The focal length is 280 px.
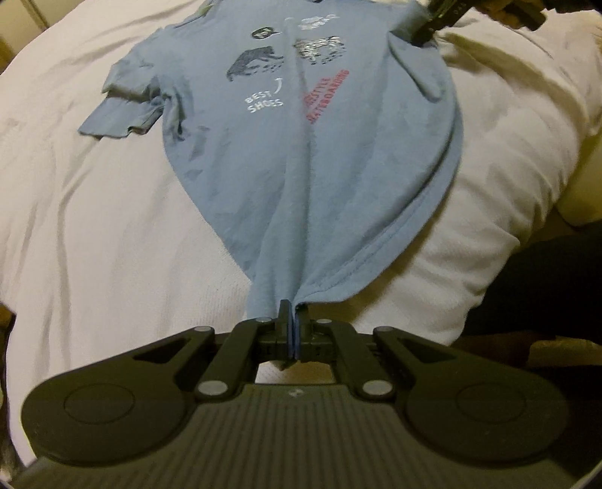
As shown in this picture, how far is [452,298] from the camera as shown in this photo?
198 millimetres

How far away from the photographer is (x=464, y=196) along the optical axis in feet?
0.707

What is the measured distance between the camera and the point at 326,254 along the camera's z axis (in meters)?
0.182

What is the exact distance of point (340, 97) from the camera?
22.4 centimetres

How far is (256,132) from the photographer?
0.723 ft

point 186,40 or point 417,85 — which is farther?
point 186,40

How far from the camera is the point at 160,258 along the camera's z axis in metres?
0.215

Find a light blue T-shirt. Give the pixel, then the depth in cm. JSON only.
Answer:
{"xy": [301, 169], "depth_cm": 20.1}

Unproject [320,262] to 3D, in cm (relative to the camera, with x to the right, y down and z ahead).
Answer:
(1.4, 1.2, 17.9)

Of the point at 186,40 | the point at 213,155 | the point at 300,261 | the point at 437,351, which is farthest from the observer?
the point at 186,40

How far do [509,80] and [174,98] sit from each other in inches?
17.34

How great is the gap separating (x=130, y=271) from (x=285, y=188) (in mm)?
153

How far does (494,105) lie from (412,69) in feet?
0.368

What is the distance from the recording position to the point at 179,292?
0.206 meters

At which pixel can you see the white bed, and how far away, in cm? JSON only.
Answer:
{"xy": [94, 245], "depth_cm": 22.5}

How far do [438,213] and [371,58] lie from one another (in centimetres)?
17.3

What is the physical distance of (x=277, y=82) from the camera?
0.771 feet

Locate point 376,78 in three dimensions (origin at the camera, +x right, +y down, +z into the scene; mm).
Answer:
(75, -160, 229)

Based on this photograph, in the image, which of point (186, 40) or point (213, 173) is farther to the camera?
point (186, 40)
